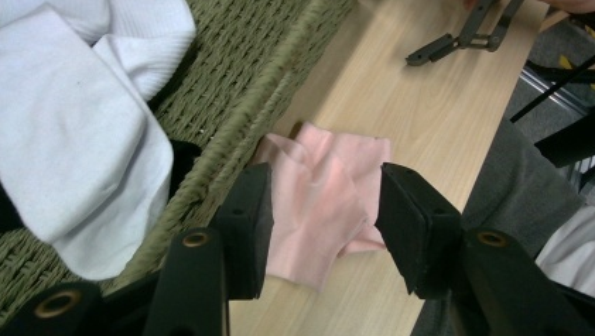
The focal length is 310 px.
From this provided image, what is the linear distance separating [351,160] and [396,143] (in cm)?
5.6

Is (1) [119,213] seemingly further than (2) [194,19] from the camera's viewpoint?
No

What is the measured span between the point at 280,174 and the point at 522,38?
1.032 ft

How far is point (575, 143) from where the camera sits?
47.4cm

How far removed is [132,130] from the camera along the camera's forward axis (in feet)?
0.607

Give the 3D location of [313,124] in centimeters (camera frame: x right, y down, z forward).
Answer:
(1.2, -3.5, 24.7)

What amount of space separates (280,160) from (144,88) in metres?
0.101

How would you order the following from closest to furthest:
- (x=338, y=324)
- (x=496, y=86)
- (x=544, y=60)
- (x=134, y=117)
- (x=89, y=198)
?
(x=89, y=198) → (x=134, y=117) → (x=338, y=324) → (x=496, y=86) → (x=544, y=60)

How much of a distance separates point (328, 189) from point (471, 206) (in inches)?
9.38

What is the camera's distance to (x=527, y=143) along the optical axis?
0.402 metres

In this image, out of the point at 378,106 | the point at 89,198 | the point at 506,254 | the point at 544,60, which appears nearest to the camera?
the point at 506,254

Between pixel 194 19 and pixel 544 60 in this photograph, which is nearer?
pixel 194 19

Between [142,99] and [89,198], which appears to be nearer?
[89,198]

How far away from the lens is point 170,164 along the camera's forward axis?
0.628 feet

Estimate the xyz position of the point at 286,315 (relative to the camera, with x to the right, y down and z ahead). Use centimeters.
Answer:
(-0.8, 10.6, 21.9)

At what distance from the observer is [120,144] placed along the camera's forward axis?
17.9cm

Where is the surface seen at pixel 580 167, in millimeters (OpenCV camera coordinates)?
(1133, -3, 1223)

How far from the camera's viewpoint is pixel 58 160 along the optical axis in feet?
0.556

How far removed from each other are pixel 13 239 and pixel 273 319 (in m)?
0.172

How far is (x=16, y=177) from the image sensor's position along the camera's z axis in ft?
0.539

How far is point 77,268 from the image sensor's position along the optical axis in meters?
0.166

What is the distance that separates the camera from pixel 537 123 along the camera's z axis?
3.988 ft
